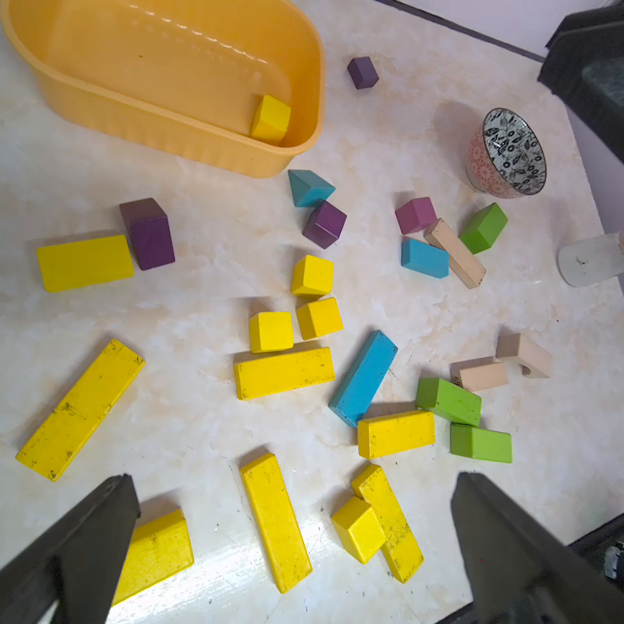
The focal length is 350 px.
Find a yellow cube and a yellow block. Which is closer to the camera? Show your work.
Yellow cube: pixel (355, 521), depth ≈ 29.0 cm
Yellow block: pixel (54, 447), depth ≈ 23.2 cm
Depths: 23.2 < 29.0
Closer: yellow block
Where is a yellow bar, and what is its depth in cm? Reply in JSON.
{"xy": [404, 557], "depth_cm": 31.5}
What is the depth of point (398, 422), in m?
0.332
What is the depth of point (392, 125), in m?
0.459
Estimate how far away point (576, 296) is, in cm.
54.1
